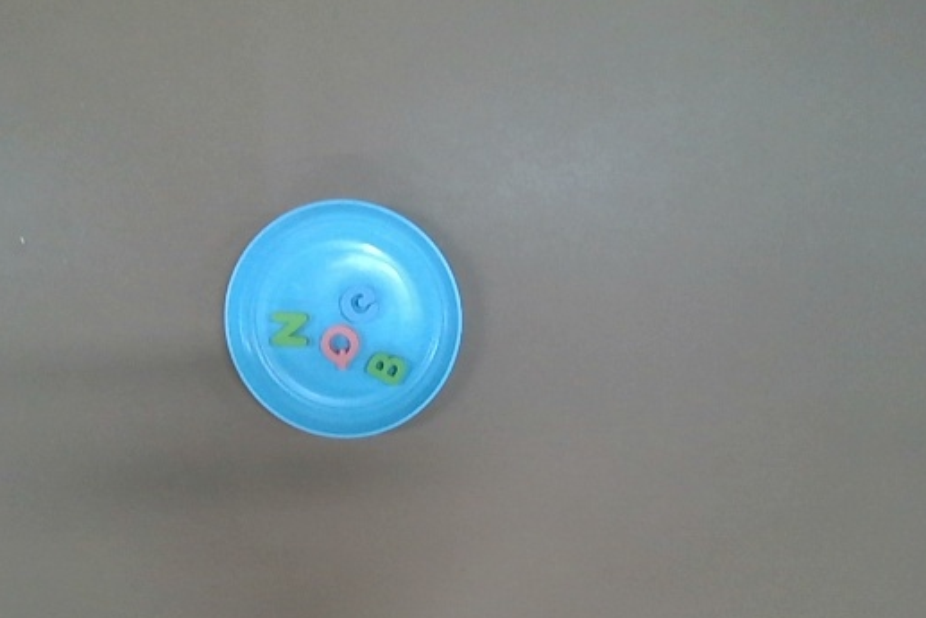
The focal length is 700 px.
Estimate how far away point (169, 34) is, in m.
0.557
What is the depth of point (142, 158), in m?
0.579
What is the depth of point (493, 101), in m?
0.560
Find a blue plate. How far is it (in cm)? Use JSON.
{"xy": [344, 300], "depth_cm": 59.4}
